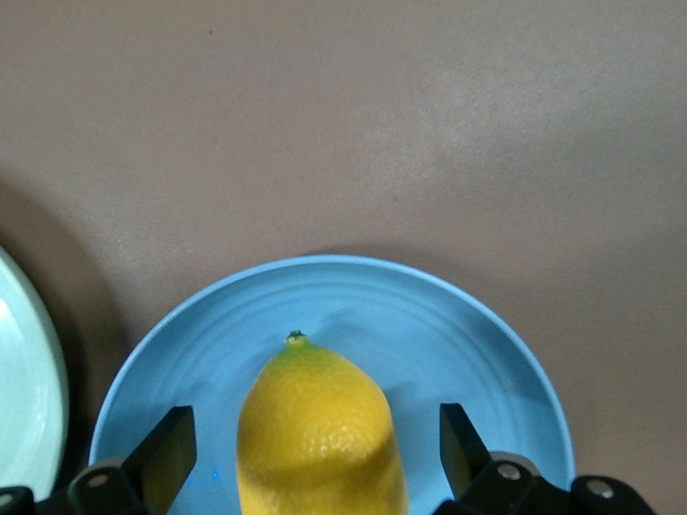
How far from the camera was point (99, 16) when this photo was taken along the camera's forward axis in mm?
173

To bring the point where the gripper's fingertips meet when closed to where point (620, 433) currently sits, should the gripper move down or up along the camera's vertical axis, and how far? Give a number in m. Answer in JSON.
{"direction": "down", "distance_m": 0.021}

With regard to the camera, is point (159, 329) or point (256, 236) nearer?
point (159, 329)

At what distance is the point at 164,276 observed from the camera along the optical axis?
182 mm

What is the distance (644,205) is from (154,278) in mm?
218

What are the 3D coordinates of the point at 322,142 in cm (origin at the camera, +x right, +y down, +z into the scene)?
(-1.0, -5.0, 17.8)

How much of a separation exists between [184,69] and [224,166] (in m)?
0.044

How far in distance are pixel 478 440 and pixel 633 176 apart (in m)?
0.138

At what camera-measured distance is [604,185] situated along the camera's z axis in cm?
18.0

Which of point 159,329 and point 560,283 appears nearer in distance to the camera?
point 159,329

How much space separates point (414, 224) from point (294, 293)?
60 millimetres

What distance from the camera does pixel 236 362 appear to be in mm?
175

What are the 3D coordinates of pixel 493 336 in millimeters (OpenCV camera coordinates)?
(58, 31, 165)

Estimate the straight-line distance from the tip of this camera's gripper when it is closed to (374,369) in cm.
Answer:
2.9

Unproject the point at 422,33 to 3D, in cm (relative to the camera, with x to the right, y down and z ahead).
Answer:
(3.2, -9.5, 17.4)

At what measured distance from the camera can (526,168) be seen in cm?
17.9

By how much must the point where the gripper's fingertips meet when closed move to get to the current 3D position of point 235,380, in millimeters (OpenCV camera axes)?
(-36, -8, 12)

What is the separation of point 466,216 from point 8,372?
207 millimetres

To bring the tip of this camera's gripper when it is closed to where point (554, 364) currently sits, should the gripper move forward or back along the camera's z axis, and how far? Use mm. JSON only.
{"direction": "forward", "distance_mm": 22}

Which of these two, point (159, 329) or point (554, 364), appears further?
point (554, 364)

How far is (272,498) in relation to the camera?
0.122 m

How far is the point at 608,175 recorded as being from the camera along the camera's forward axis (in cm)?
18.0

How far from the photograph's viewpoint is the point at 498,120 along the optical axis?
0.178 meters

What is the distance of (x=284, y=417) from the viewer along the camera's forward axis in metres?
0.129

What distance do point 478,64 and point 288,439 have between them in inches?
6.45
